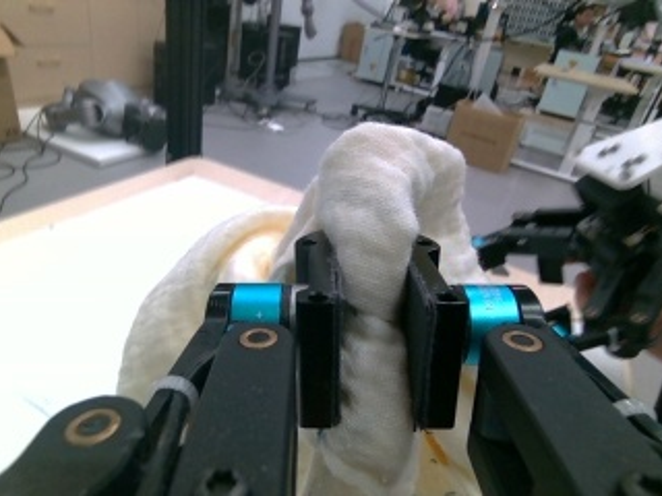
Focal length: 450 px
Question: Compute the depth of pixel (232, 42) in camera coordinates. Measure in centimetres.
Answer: 347.8 cm.

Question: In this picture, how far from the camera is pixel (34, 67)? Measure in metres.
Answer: About 2.395 m.

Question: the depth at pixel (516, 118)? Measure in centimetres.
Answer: 288.1 cm, roughly.

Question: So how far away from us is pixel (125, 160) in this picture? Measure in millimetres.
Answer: Estimated at 2142 mm.

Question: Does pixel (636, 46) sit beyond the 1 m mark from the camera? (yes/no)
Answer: yes

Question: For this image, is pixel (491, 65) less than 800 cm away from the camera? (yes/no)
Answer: yes

